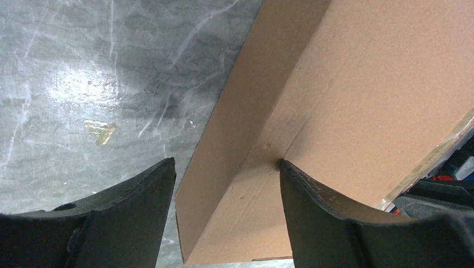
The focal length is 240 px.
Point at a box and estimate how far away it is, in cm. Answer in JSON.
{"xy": [346, 100], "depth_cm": 13.5}
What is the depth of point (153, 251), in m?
0.11
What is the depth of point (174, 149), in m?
0.19
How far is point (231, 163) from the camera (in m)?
0.15
